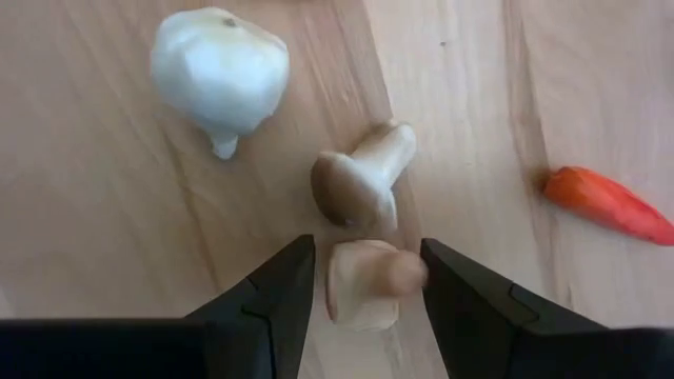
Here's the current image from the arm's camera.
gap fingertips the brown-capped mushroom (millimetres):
26
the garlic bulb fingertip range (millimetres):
68
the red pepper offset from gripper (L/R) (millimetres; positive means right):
73
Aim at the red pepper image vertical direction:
up
